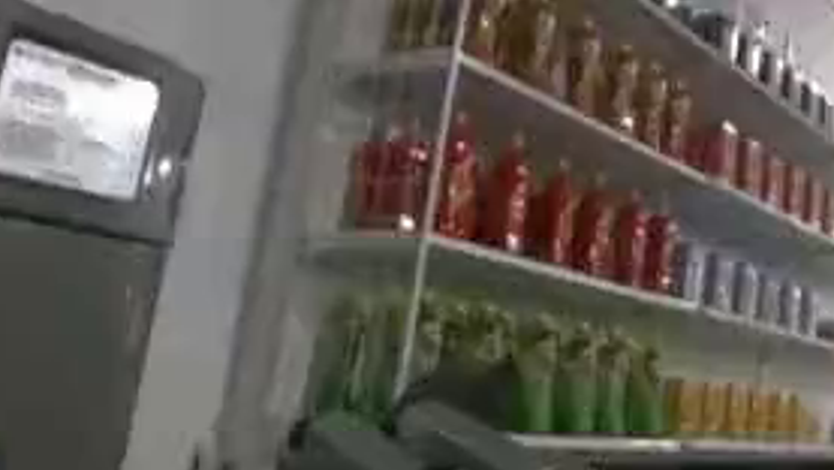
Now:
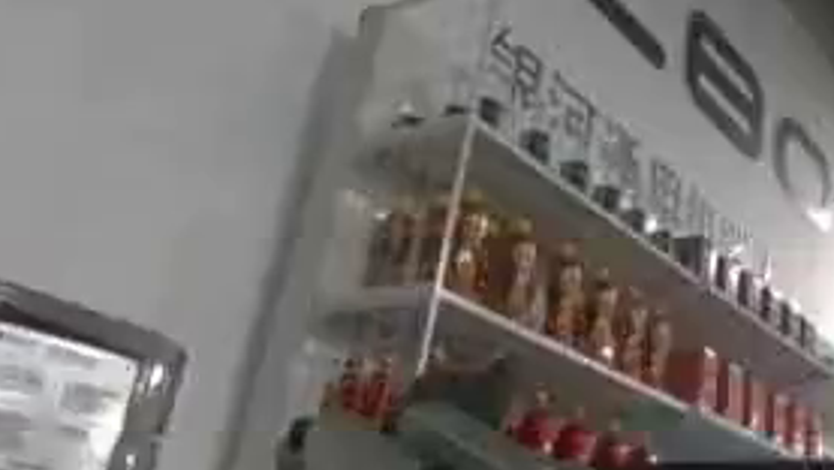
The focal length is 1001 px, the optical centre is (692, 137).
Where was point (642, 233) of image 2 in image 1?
[663, 7]
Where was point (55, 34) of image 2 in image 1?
out of view
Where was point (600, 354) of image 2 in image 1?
[620, 123]
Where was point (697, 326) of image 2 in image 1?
[717, 102]
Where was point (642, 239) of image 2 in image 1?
[663, 13]
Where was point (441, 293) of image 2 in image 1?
[460, 58]
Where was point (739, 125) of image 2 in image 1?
out of view
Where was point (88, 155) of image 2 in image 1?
out of view
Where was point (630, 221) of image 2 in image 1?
out of view
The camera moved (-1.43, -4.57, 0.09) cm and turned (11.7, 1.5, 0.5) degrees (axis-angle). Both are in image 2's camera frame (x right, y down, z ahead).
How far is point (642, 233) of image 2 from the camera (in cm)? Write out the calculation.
Match in image 1: (663, 7)
Lens distortion: small
With the camera's turn undone = (663, 7) rotated by (-11.7, -1.5, -0.5) degrees = (637, 213)
Disparity in y = 213 - 233 = -20 px
Pixels from centre = 213 - 137 = 76 px
Depth = (focal length × move down - pixels from centre × move ahead) / disparity = (1001 × (-4.57) - 76 × 0.09) / (-20) = (-4574.57 - 6.84) / (-20) = -4581.41 / (-20) = 229.1 cm
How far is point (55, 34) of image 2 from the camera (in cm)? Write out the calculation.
Match in image 1: out of view, so can't triangulate
Depth ≈ 156.2 cm
